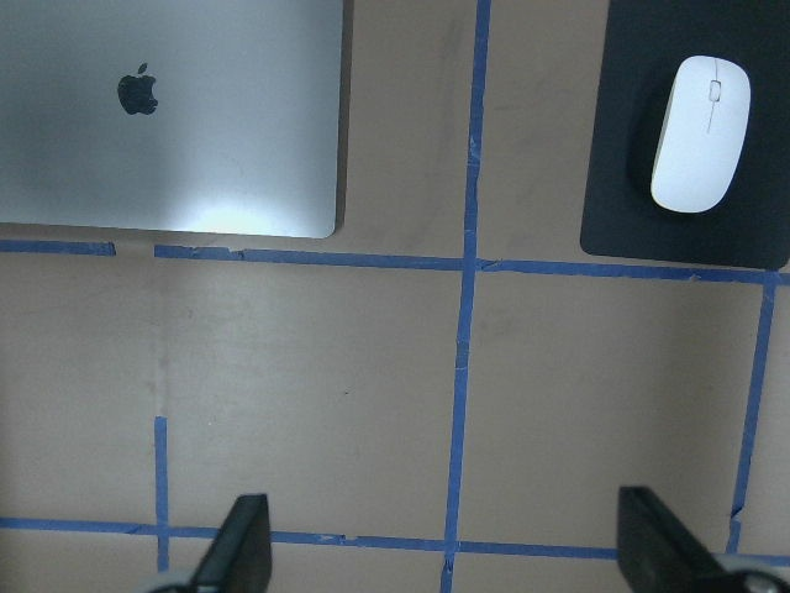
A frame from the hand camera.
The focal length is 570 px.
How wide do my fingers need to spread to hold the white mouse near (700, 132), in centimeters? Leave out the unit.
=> 6
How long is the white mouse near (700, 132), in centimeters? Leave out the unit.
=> 11
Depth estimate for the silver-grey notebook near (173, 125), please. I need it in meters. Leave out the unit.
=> 0.44
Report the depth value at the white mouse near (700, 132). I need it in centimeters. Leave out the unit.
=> 41
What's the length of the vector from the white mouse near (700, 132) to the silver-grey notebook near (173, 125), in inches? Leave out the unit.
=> 15
